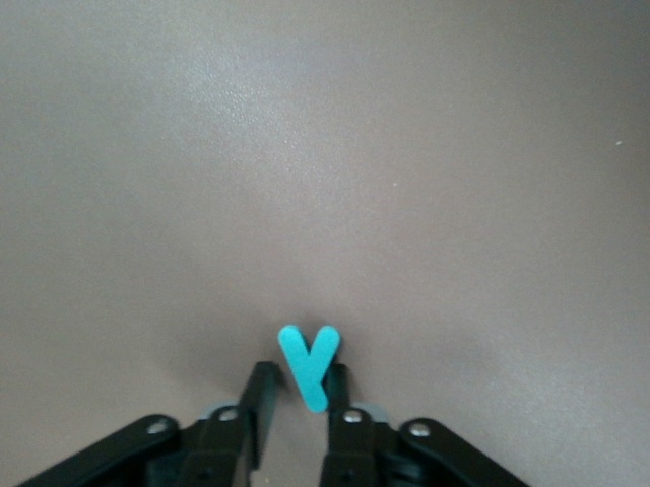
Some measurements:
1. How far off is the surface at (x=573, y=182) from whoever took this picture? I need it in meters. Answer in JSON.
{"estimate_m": 0.160}
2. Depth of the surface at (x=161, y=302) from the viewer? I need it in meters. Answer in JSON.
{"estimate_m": 0.162}
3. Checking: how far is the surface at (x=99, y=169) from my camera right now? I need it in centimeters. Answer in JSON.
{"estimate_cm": 16.5}
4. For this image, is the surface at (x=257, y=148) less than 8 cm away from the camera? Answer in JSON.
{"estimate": false}
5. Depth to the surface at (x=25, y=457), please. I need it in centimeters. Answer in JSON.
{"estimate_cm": 16.1}
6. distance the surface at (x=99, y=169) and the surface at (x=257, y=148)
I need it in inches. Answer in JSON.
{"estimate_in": 2.7}
